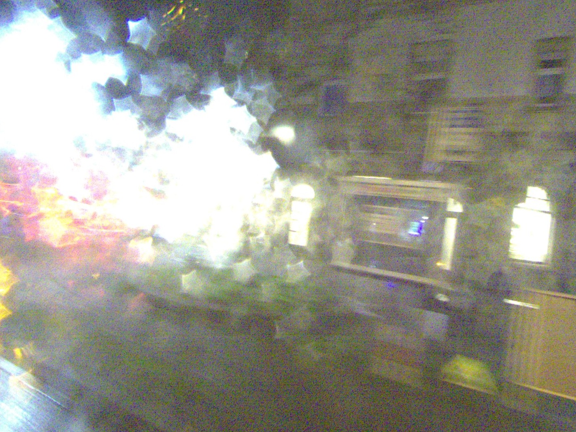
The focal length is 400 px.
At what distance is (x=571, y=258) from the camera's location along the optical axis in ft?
45.5

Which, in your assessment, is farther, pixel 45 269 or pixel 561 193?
pixel 561 193

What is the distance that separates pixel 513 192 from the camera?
12194 mm

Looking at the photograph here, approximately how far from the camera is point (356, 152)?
48.9 ft

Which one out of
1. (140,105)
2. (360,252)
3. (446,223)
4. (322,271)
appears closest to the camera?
(446,223)

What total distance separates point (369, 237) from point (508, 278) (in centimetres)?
1001

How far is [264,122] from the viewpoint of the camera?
717 centimetres

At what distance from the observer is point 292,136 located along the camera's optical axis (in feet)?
53.0

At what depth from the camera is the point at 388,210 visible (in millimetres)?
4660

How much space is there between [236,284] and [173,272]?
1.22m

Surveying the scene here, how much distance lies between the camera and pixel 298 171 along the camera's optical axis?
16222 millimetres

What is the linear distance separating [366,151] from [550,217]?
6.61 metres

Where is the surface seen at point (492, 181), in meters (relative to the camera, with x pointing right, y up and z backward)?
(6.34, 1.03, -12.46)

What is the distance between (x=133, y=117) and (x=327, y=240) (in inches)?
314

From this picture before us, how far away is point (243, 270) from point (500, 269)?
9075 mm

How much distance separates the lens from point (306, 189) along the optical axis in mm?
19700

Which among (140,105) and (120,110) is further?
(120,110)

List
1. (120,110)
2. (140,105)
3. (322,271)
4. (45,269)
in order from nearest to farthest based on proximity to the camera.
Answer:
1. (45,269)
2. (140,105)
3. (322,271)
4. (120,110)

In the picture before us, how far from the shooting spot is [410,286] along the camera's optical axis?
4411 millimetres

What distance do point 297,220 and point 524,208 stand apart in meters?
8.04

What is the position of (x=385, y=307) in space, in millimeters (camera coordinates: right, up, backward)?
(1861, -1687, -7696)

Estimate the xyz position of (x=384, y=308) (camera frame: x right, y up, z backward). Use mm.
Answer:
(1848, -1700, -7645)
